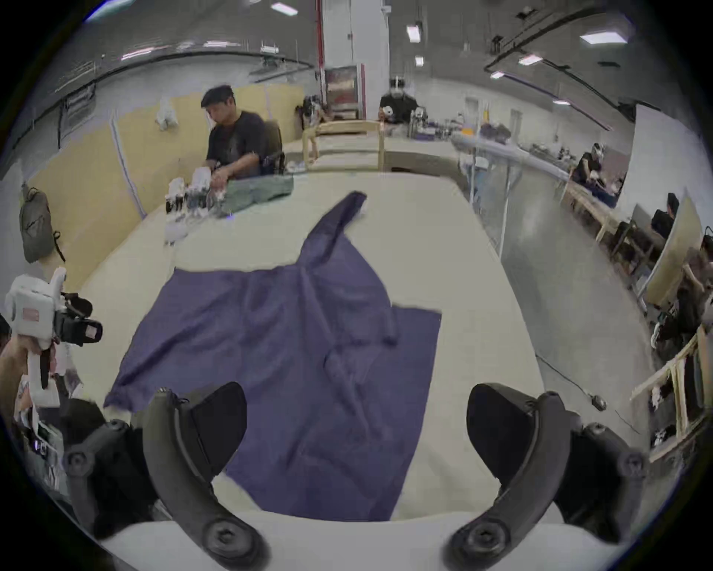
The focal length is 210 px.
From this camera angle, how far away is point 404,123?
2321 millimetres

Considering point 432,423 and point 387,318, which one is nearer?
point 432,423

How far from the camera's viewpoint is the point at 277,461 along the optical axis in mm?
197

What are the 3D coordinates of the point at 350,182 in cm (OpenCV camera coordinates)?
(-3.0, -46.9, 88.3)

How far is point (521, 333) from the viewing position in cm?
30.9

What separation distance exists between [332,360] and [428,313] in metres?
0.184

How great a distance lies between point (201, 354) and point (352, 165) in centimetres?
145.2

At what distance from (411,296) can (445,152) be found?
195.1 cm

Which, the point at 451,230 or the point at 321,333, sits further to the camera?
the point at 451,230

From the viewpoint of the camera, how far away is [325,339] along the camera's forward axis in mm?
335

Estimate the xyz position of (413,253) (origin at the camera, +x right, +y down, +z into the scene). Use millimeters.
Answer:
(134, -78, 487)

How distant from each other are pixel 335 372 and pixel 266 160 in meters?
1.401

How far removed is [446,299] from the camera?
0.381m

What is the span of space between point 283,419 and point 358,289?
26.5 centimetres

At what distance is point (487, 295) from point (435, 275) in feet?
0.391

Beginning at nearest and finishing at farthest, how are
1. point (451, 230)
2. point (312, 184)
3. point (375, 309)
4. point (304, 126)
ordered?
point (375, 309), point (451, 230), point (312, 184), point (304, 126)

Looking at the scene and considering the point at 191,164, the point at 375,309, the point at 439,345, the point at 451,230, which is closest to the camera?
the point at 439,345

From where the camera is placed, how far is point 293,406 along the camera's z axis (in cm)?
25.7

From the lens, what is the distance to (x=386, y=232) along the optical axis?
21.91 inches

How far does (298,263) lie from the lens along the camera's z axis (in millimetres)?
478

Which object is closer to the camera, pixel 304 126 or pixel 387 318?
pixel 387 318

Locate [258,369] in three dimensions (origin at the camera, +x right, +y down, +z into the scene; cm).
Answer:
(-15.5, 13.2, 29.5)

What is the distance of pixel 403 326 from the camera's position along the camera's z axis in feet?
1.127
